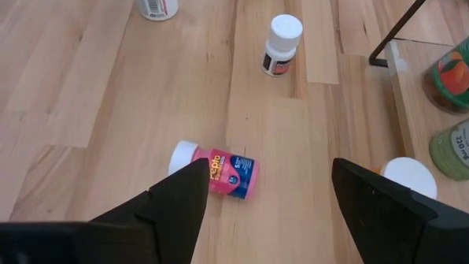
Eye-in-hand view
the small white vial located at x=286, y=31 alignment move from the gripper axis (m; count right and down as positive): [+0.025, -0.052]
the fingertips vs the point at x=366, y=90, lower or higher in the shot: lower
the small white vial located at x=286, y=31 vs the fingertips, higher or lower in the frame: higher
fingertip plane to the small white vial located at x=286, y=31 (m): 0.175
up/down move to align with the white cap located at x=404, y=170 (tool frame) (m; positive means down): +0.054
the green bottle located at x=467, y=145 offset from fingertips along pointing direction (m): 0.089
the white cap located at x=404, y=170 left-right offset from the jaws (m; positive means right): +0.117
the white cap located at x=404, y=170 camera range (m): 0.209
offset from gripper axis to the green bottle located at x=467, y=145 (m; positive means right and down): [+0.165, +0.032]
